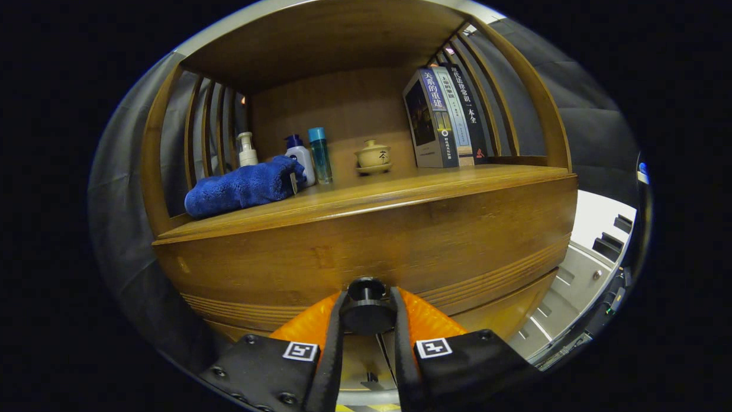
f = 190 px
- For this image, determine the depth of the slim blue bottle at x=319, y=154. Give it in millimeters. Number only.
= 407
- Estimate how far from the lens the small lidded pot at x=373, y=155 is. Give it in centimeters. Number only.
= 39.8
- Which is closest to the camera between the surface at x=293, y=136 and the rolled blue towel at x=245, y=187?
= rolled blue towel at x=245, y=187
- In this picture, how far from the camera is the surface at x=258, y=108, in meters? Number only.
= 0.444
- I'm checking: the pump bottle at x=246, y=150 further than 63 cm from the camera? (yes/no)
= No.
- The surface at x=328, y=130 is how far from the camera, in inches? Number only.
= 18.3
